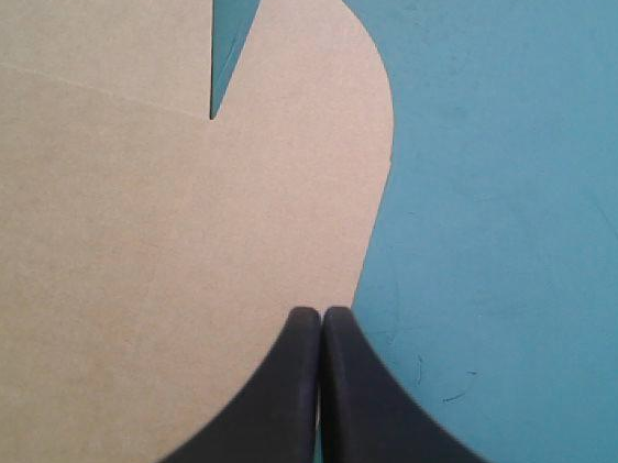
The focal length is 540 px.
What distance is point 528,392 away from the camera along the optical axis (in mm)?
261

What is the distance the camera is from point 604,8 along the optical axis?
0.297 metres

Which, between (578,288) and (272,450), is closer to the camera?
(272,450)

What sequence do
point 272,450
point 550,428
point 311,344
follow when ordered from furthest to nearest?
point 550,428 > point 311,344 > point 272,450

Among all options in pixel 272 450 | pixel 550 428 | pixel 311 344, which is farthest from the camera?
pixel 550 428

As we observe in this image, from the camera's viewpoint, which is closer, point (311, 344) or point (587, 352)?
point (311, 344)

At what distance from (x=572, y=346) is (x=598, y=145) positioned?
10.5 cm

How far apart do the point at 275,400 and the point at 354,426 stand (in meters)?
0.013

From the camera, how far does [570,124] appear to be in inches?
11.23

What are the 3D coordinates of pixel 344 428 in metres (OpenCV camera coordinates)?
(0.005, 0.027, 0.076)

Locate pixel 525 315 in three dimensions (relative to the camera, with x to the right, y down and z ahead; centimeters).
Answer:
(10.5, 4.1, 26.8)

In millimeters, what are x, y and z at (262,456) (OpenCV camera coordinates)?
(-6, 27, 68)

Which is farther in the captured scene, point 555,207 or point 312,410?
point 555,207

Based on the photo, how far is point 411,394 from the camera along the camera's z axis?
0.262m

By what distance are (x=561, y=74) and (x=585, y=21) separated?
3.6 centimetres

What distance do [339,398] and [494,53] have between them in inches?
10.30

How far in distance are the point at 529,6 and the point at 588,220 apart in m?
0.124

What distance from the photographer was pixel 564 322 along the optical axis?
0.266 meters

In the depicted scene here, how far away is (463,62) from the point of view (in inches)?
11.57

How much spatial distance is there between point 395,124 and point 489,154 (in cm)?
5.2

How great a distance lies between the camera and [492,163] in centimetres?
28.3

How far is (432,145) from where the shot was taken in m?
0.286

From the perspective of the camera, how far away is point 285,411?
0.260 ft
